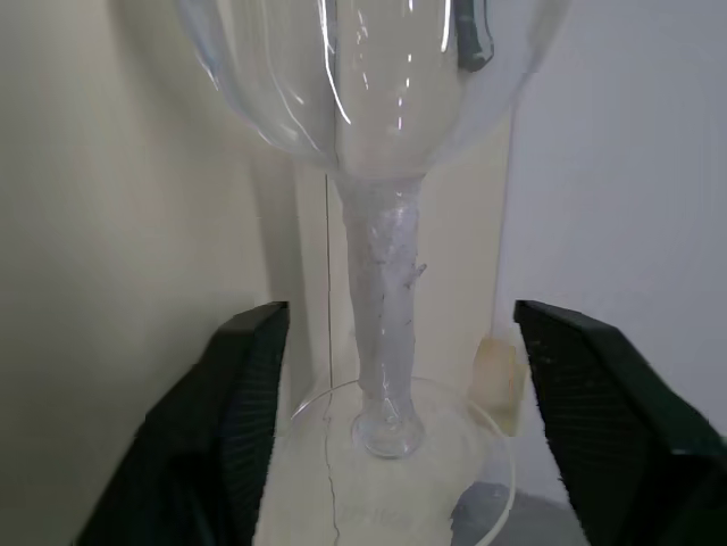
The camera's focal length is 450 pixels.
closer to viewer pixel <149, 254> vs pixel <261, 253> ... pixel <149, 254>
pixel <386, 245> depth value ... 10cm
distance camera to pixel <285, 317> ... 9cm
pixel <269, 383> camera distance ... 7cm
depth of pixel <224, 350> ... 7cm
viewer distance to pixel <641, 395> ... 6cm
pixel <224, 350> to pixel <641, 395> straight line ... 6cm
